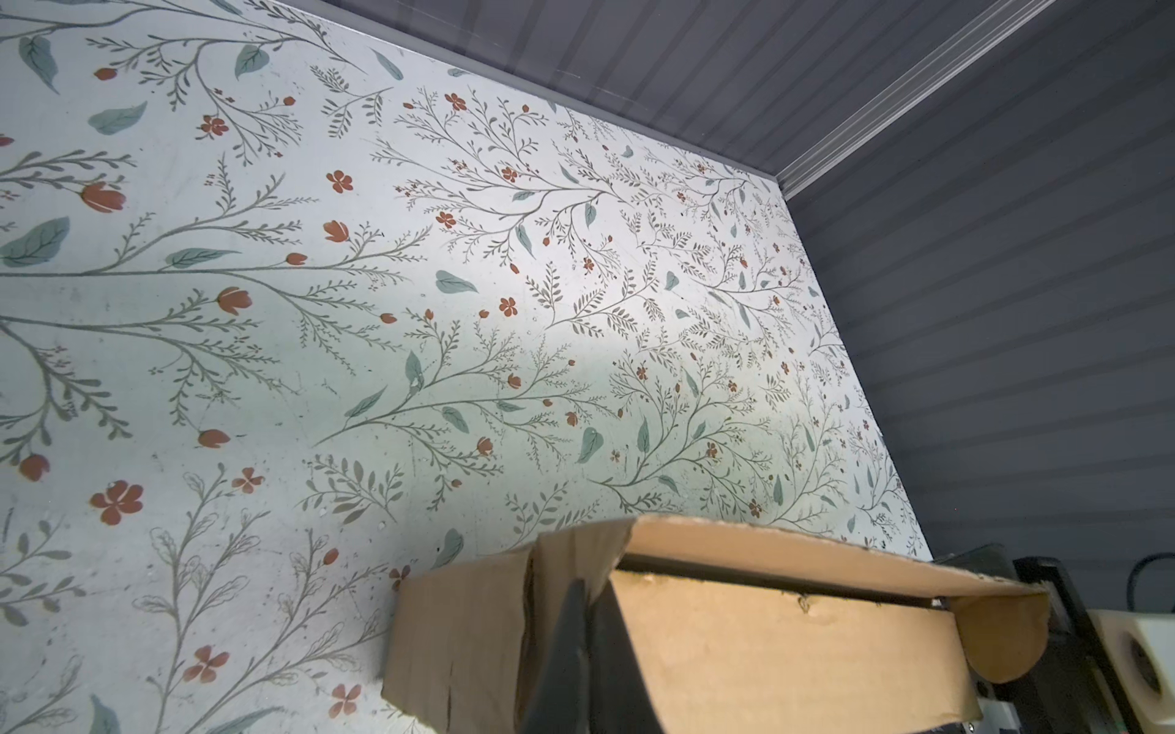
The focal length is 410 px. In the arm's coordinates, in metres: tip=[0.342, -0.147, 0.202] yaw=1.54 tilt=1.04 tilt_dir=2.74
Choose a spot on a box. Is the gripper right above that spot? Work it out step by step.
Box: pixel (650, 622)
Spot straight below the gripper: (409, 598)
Gap right in the image ≈ 0.035 m
Gap up in the image ≈ -0.005 m
Image right, in the arm's axes = (cos(yaw), sin(yaw)) = (cos(1.54), sin(1.54)) = (0.031, 1.000)
Image up, in the arm's axes = (-sin(yaw), cos(yaw)) = (-1.000, 0.031)
Move = gap right × image right + gap up × image up = 0.035 × (0.031, 1.000) + (-0.005) × (-1.000, 0.031) = (0.006, 0.035) m
Target = tip + move = (0.342, -0.147) + (0.006, 0.035) = (0.348, -0.112) m
Distance to move = √(0.006² + 0.035²) = 0.036 m
Lined up (within 0.02 m)? 0.036 ≥ 0.02, so no
